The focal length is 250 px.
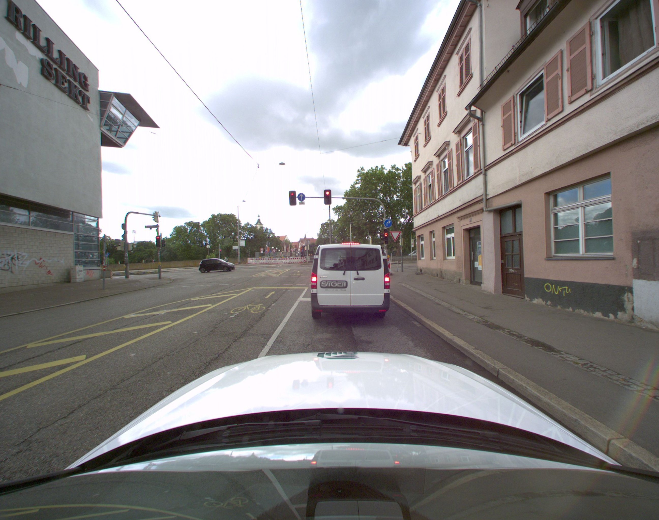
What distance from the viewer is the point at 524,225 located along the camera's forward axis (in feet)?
24.9

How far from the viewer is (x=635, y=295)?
482 centimetres

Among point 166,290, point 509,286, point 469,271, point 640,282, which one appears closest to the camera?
point 640,282

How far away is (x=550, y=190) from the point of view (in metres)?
6.68

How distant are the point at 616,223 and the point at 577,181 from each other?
4.52ft

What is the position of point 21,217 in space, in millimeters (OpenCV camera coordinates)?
(-17372, -2251, 13727)

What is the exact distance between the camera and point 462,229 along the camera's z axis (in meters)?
11.4

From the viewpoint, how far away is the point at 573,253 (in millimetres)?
6250

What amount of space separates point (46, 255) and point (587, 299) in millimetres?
25042

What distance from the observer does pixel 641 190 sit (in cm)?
468

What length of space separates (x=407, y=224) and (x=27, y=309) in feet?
170

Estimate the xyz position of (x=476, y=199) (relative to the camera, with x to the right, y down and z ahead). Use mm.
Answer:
(5692, -2315, 9866)

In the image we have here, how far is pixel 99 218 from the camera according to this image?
18.1 m

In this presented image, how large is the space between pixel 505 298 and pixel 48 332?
12.1 m

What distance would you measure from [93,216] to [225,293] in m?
14.7

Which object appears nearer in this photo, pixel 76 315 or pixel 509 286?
pixel 76 315

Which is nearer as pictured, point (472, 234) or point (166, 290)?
point (472, 234)

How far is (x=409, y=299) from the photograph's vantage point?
26.7 ft

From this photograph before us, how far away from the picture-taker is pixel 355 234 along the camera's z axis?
161ft

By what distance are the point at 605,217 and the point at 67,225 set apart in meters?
26.5

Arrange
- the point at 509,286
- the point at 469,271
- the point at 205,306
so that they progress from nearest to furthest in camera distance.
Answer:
the point at 205,306
the point at 509,286
the point at 469,271

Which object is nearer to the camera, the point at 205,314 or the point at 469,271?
the point at 205,314

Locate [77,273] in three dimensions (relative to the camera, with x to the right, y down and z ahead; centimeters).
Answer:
(-1712, 99, 1643)
